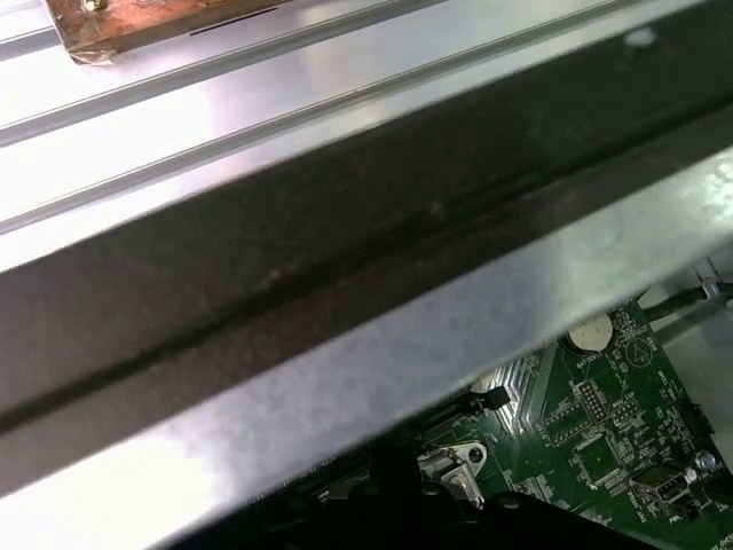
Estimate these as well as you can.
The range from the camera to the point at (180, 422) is 2.7 cm.
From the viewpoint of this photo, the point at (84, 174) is 19.8 cm away.
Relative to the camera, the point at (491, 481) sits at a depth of 17.7 cm.
